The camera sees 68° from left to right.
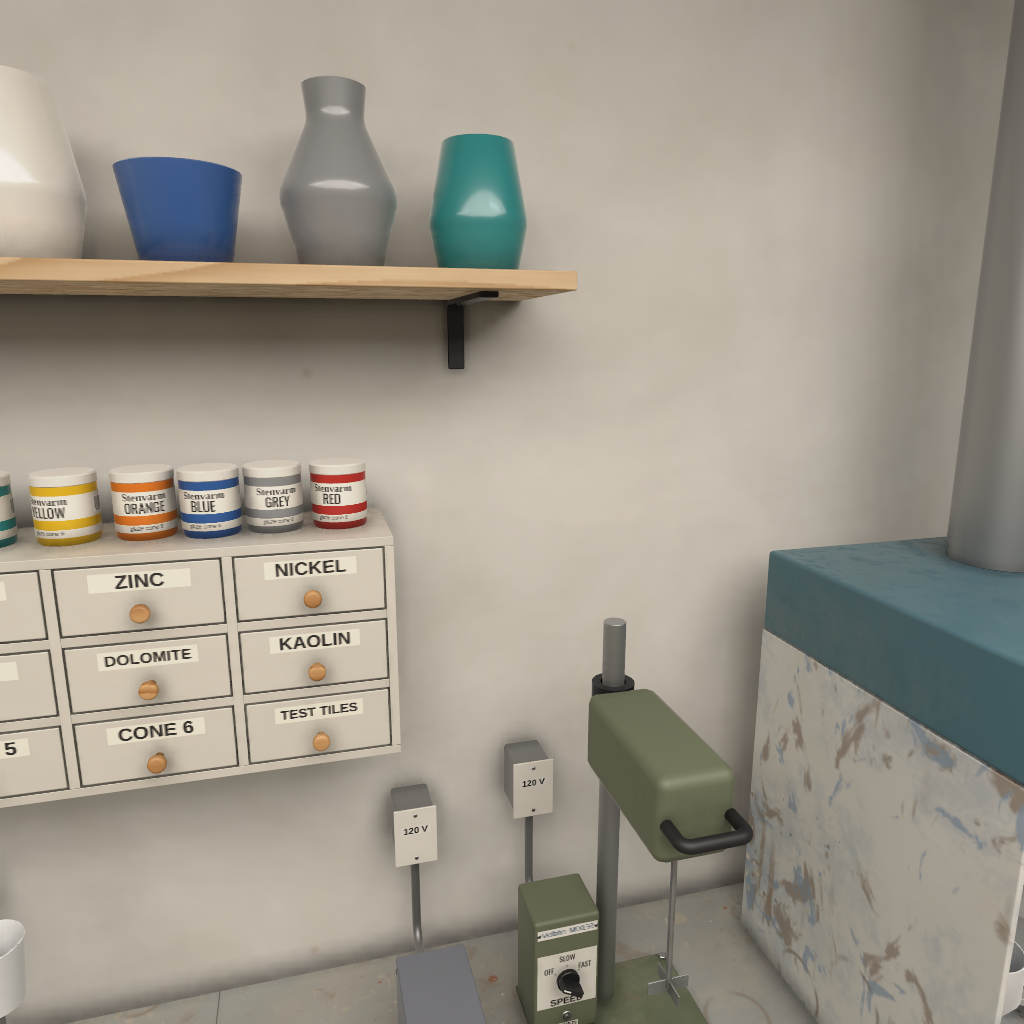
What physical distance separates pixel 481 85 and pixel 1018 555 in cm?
99.4

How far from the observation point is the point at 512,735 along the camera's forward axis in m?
1.276

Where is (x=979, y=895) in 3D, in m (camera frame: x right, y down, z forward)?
(0.518, 0.425, 0.845)

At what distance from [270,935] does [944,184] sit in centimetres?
166.1

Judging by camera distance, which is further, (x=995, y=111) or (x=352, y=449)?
(x=995, y=111)

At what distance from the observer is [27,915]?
3.687 ft

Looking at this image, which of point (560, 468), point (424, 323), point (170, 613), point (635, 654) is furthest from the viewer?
point (635, 654)

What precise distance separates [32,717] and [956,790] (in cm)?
106.9

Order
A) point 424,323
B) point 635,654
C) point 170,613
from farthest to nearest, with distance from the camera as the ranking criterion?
point 635,654 → point 424,323 → point 170,613

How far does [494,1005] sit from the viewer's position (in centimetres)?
117.7

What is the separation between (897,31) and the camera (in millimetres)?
1196

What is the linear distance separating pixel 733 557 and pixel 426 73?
88.3 centimetres

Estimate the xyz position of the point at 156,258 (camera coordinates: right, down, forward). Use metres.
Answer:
(-0.389, -0.277, 0.835)

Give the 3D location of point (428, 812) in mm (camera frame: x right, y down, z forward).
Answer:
(-129, 465, 1180)

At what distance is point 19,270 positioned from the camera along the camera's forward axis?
0.748 m

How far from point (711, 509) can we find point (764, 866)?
0.595 meters

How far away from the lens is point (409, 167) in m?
1.048

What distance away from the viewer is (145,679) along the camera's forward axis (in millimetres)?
917

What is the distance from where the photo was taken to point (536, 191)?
1100mm

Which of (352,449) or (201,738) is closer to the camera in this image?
(201,738)

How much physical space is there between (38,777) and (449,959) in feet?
1.948

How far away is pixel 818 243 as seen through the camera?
1.236 m

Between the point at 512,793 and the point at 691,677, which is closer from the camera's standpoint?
the point at 512,793
